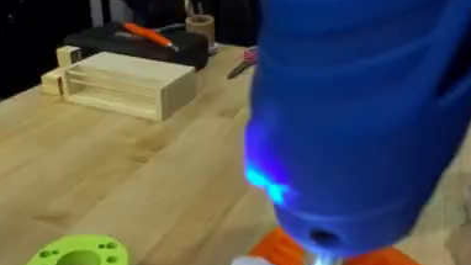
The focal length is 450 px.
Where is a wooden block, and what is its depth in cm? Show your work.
Location: (131, 85)
Edges: (62, 74), (194, 97)
Apparent size = sqrt((194 - 62)^2 + (97 - 74)^2) = 134 px
Actual size ≈ 21.6 cm
Depth = focal length * actual size / apparent size = 450 * 21.6 / 134 = 72.5 cm
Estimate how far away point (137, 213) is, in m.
0.480
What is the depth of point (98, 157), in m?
0.582
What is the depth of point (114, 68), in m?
0.716
